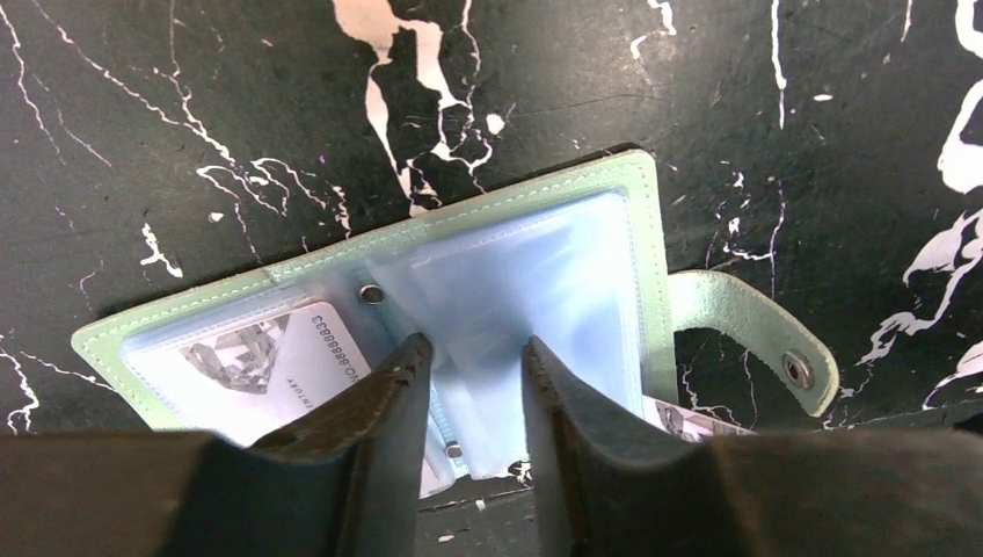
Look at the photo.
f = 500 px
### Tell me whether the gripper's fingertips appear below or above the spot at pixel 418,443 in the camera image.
Above.

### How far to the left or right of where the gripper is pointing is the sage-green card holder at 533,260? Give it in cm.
Right by 1.6 centimetres.

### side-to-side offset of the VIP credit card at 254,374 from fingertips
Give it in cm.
Left by 6.5 centimetres.

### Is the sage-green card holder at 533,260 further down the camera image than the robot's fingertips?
No.

